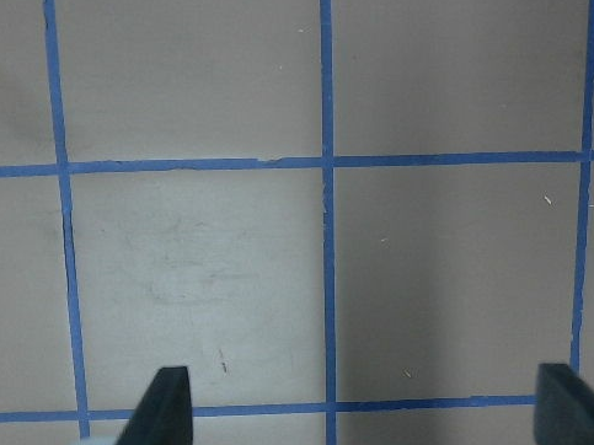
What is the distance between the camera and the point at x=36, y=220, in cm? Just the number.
53.0

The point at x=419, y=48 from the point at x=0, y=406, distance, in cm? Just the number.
51.2

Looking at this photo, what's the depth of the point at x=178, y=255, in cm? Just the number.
53.3

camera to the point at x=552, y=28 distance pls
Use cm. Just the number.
50.5

